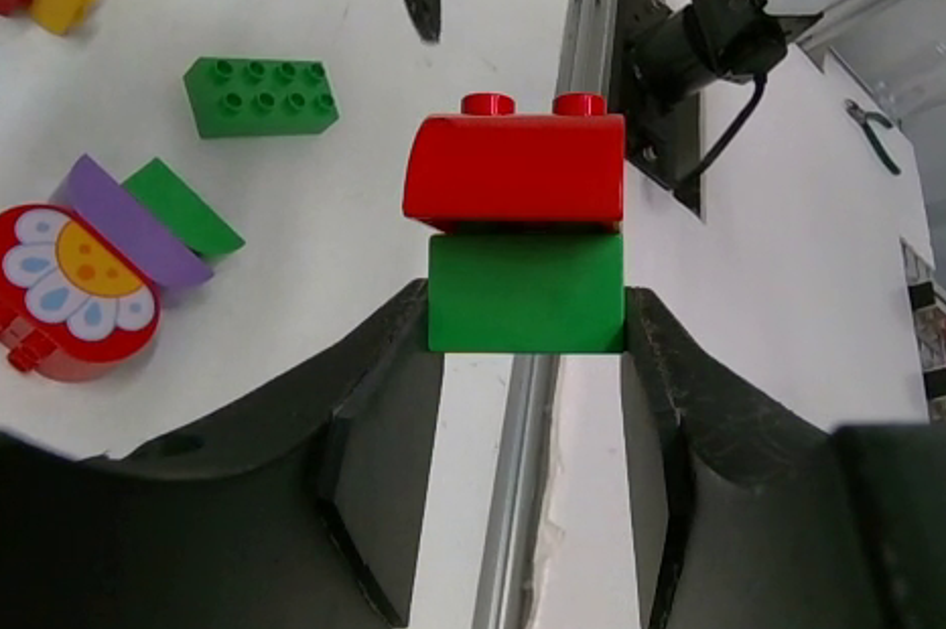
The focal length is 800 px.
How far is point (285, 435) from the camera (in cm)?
7.8
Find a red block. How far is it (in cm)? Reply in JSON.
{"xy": [490, 165], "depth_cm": 11.4}
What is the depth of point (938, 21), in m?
0.994
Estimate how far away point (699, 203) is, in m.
0.641
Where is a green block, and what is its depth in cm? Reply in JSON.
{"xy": [508, 295], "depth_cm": 12.8}
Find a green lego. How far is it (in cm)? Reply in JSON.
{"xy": [165, 195], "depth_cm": 30.5}
